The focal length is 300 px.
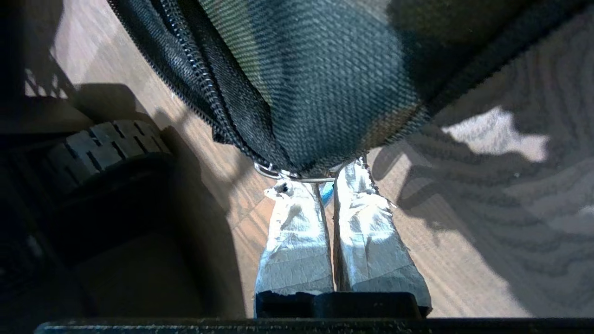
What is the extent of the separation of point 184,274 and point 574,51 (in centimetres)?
45.9

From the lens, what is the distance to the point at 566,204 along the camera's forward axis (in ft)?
0.65

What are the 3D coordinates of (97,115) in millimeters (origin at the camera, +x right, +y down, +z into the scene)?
(-356, -95, 524)

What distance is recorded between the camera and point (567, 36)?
170mm

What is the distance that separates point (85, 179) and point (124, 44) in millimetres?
221

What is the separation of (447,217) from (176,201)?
1.188 feet

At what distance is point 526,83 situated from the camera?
0.19 metres

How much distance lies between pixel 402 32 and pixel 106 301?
371 mm

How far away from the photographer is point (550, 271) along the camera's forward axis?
213mm

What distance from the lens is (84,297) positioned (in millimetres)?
276

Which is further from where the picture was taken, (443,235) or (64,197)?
(64,197)

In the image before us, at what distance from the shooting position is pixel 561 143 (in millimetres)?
188

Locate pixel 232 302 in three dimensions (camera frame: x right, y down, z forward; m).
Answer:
(-0.102, 0.207, 0.460)

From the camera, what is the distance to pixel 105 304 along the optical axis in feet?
0.99

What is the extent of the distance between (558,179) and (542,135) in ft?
0.10

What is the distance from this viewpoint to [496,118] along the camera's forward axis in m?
0.20

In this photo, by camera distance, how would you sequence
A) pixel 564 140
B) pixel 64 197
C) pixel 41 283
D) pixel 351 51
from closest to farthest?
1. pixel 351 51
2. pixel 564 140
3. pixel 41 283
4. pixel 64 197

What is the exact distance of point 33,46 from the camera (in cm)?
59.6

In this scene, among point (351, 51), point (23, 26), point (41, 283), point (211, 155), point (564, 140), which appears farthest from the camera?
point (23, 26)

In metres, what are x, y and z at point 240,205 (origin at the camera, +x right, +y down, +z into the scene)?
(-0.073, 0.047, 0.382)

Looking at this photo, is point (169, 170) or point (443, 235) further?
point (169, 170)

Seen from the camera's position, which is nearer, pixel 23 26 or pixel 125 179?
pixel 125 179

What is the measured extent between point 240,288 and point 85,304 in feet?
0.68
